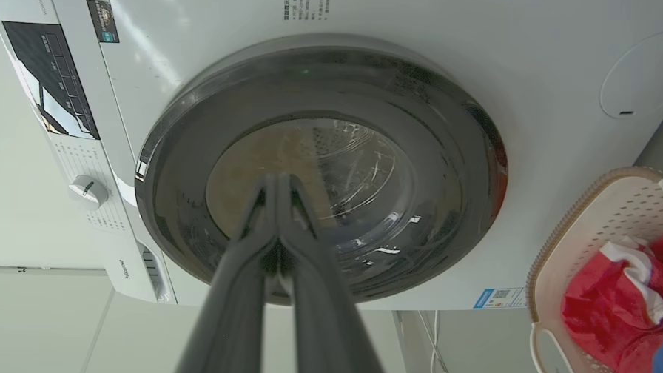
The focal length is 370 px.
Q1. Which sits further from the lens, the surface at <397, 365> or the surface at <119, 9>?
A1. The surface at <397, 365>

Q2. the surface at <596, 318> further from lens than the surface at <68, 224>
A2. No

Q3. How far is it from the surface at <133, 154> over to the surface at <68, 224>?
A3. 1150 millimetres

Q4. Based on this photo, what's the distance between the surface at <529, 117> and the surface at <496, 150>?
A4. 82 millimetres

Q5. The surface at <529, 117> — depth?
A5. 488 millimetres

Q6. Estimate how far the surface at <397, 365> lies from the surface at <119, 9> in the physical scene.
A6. 1365 millimetres

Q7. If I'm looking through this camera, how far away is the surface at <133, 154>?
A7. 458 millimetres

